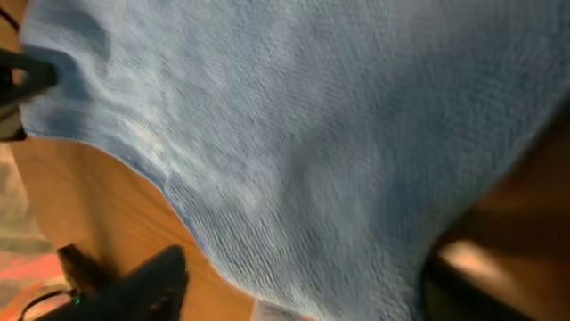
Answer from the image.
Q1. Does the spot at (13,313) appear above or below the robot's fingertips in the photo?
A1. Below.

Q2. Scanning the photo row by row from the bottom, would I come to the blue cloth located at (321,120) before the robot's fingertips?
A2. No.

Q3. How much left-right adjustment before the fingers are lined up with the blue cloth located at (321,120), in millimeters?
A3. Right 13 mm.

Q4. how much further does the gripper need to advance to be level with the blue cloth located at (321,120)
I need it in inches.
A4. 0.9 in.

